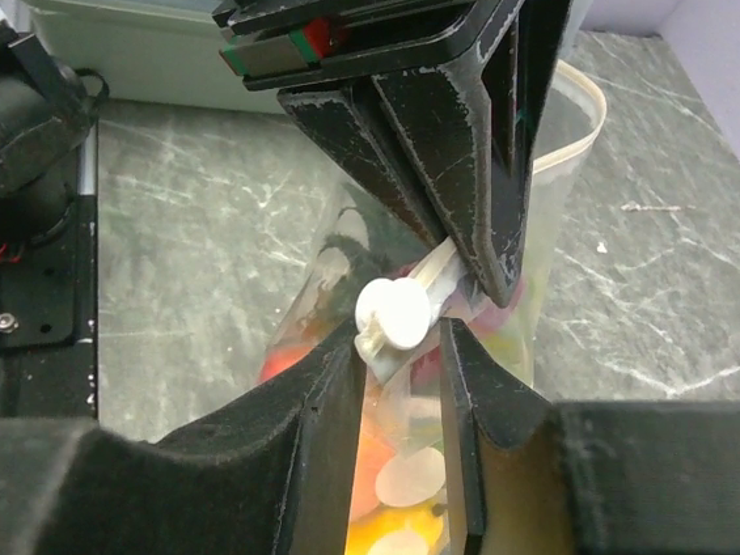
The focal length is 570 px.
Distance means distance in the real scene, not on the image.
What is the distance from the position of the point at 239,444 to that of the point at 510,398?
1.66 inches

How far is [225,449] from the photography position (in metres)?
0.067

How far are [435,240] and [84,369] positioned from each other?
31.2 centimetres

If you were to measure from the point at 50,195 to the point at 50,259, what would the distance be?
0.046m

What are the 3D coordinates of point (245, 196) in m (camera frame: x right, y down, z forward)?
(-0.099, -0.065, 0.469)

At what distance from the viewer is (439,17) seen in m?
0.097

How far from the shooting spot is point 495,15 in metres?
0.101

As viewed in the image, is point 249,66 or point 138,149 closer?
point 249,66

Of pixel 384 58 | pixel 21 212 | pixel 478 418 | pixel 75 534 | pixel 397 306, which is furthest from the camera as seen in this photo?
pixel 21 212

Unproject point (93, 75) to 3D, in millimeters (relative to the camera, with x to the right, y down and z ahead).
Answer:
(-208, -154, 445)

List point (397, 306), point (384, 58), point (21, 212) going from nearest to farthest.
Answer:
point (384, 58) → point (397, 306) → point (21, 212)

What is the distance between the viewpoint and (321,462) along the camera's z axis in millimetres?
91

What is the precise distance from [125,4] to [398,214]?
1.116 feet

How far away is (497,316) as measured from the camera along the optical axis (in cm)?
18.4

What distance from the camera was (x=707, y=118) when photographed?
0.686 meters

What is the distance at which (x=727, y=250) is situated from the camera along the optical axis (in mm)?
577

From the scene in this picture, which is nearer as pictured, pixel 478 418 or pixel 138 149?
pixel 478 418

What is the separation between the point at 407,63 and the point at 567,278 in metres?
0.444

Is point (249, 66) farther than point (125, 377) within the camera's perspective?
No

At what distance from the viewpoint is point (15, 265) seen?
0.393 m

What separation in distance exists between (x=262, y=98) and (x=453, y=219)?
0.393 m

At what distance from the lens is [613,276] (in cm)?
52.1

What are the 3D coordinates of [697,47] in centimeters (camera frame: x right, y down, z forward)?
(43.9, -30.8, 71.0)
